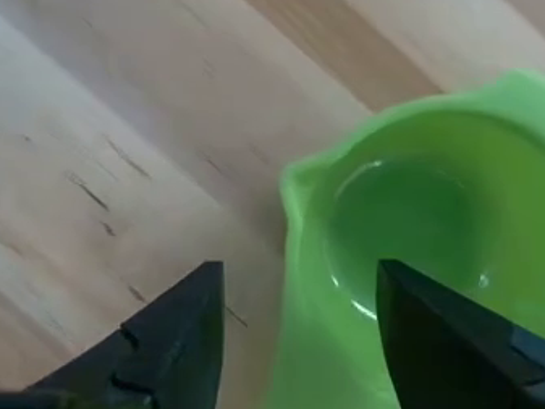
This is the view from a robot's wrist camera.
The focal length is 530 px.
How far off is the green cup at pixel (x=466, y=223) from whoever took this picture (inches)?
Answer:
5.4 in.
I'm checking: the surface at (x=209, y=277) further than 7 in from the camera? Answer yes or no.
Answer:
No.
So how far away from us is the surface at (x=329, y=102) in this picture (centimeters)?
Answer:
13.9 cm.
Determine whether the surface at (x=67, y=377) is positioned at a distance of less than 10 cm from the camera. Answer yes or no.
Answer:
Yes.
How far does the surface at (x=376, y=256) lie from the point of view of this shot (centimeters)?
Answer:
14.1 cm.
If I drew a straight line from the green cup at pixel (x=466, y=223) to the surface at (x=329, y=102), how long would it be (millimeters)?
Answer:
48 mm.
